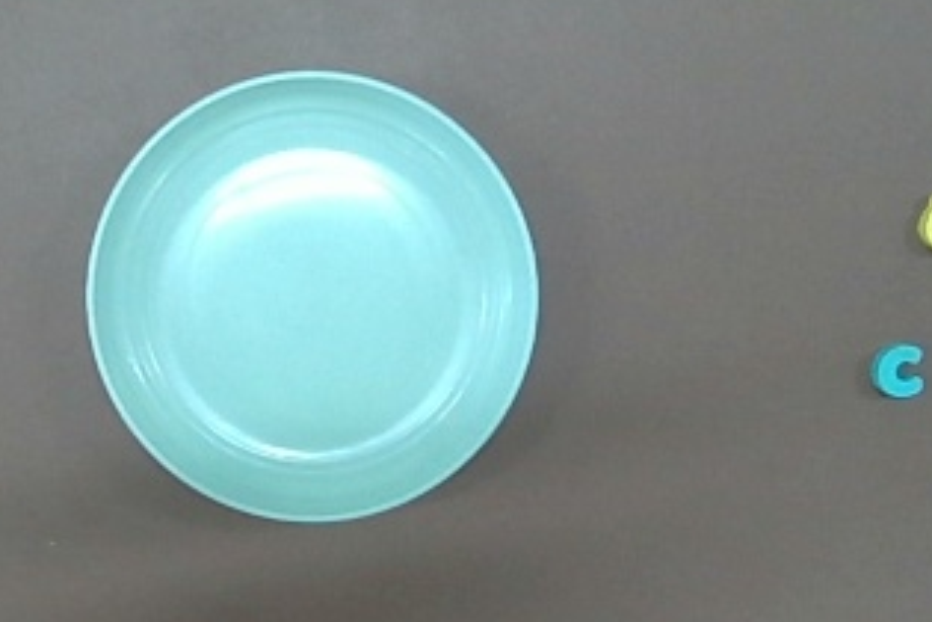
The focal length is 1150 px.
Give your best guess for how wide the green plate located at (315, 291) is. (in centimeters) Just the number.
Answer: 19.6
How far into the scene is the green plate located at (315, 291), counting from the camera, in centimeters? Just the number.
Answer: 51.7
